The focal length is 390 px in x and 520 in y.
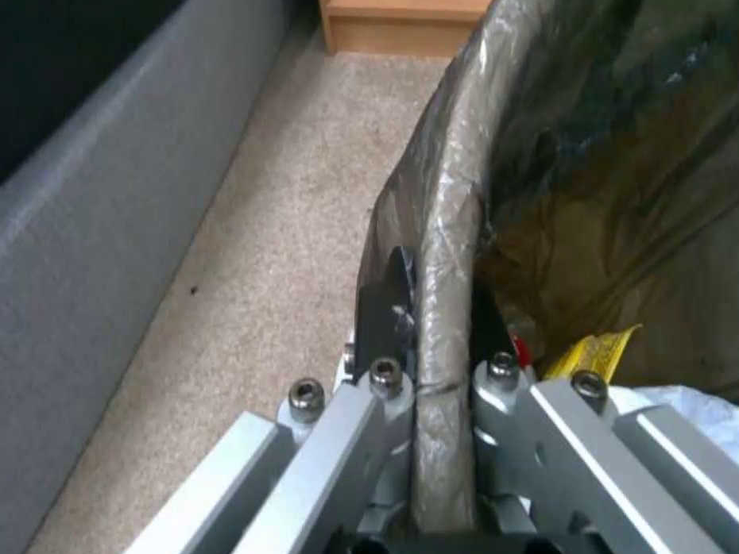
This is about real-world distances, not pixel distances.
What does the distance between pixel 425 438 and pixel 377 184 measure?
0.455 meters

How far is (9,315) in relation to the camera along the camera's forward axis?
291 millimetres

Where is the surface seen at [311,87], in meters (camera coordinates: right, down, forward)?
(-0.101, -0.244, 0.656)

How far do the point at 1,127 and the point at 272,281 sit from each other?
26.1 centimetres

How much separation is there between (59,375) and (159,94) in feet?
0.768

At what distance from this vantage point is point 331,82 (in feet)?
2.147

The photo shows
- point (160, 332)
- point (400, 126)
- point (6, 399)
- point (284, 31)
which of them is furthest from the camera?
point (284, 31)

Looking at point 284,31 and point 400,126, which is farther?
point 284,31

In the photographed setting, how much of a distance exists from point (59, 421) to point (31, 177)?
17.1 cm

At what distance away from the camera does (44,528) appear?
1.169 ft

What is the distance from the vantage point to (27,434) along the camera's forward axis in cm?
32.4

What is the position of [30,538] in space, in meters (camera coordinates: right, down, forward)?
(-0.317, 0.184, 0.347)

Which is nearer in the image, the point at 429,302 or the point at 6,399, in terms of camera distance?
the point at 429,302

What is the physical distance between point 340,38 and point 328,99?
115 mm

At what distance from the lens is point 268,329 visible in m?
0.438

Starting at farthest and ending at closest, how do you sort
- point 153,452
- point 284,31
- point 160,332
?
point 284,31 → point 160,332 → point 153,452

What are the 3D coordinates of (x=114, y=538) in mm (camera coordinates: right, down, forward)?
(-239, 185, 349)

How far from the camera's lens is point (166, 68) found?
41.5 cm

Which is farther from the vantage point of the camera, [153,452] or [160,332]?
[160,332]

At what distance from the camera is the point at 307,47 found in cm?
71.7

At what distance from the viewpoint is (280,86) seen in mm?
665

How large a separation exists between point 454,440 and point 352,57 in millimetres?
683

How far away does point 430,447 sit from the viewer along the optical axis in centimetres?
9.0
